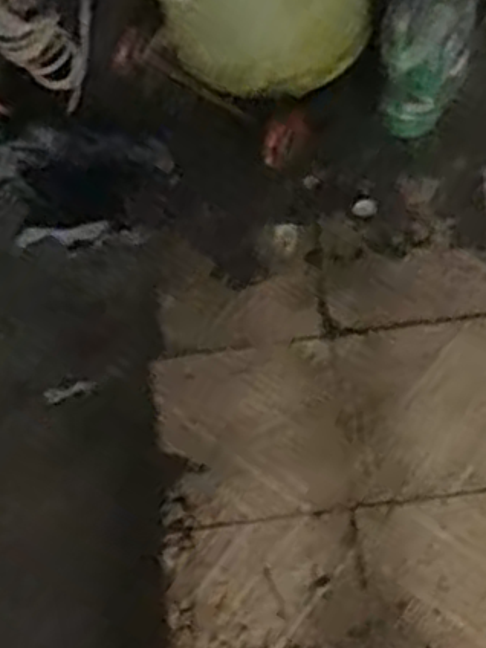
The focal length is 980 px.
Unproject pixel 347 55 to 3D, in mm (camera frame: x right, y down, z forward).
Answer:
(195, -486, 1847)

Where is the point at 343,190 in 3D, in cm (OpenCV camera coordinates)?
(18.7, -24.4, 184.0)

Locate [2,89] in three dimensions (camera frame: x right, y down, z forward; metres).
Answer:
(-0.417, -0.406, 1.848)

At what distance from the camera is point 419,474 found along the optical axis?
1.537 metres

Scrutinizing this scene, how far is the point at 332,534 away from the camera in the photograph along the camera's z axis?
1.517 m

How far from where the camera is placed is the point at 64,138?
1.959 metres

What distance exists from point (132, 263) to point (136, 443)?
0.319 meters

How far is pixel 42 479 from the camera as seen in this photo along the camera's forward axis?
5.761 ft

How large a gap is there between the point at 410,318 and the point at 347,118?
1.381 ft

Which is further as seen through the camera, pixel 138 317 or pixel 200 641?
pixel 138 317

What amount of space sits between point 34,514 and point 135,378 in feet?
0.967

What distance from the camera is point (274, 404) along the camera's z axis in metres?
1.636

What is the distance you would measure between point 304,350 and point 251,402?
0.133 metres

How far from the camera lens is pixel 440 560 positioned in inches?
58.16

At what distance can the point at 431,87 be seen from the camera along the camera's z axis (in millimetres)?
1797

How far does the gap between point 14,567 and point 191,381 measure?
43.8 centimetres

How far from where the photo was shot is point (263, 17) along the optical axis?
1659 mm

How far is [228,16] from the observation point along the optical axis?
163.7 centimetres

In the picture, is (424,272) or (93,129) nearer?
(424,272)

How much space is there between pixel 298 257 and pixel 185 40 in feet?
1.326

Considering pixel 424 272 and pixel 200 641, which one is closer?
pixel 200 641

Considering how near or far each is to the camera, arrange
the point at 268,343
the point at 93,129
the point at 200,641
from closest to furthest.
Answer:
the point at 200,641 < the point at 268,343 < the point at 93,129

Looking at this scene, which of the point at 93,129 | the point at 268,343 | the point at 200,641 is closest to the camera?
the point at 200,641
